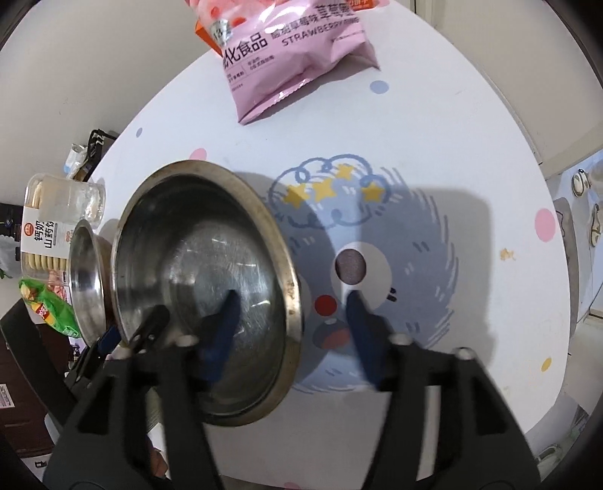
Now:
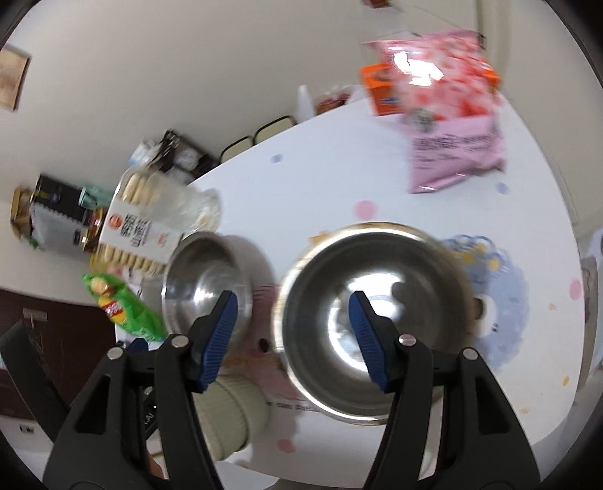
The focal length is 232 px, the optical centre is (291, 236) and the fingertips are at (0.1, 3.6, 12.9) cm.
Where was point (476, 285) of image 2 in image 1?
[342, 228]
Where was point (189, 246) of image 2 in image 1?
[77, 238]
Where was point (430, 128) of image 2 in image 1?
[229, 38]
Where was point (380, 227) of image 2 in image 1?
[168, 172]
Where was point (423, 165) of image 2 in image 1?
[236, 84]
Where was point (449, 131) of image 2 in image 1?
[251, 31]
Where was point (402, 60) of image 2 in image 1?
out of view
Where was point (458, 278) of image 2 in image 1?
[256, 219]
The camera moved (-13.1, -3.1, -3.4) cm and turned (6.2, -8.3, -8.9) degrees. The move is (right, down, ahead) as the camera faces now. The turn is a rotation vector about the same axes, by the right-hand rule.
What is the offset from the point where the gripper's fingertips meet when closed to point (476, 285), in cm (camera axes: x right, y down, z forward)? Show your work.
In image 1: (342, 228)
Lens distortion: too large to triangulate
Depth by eye ≈ 17.2 cm
Right of the camera ≈ 18.4 cm
Down from the camera ≈ 4.8 cm
From the fingertips = (right, down, depth) - fingertips = (18.4, 4.8, 17.2) - (0.1, 3.6, 12.9) = (18.3, 1.2, 4.3) cm
Between the fingers? no
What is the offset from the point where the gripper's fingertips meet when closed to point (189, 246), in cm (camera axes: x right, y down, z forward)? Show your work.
In image 1: (77, 238)
Lens distortion: too large to triangulate
Depth by eye ≈ 30.9 cm
Right of the camera ≈ -14.6 cm
Down from the camera ≈ 1.4 cm
From the fingertips = (right, down, depth) - fingertips = (-14.6, 1.4, 30.9) - (0.1, 3.6, 12.9) = (-14.7, -2.2, 18.0) cm
Between the fingers? no
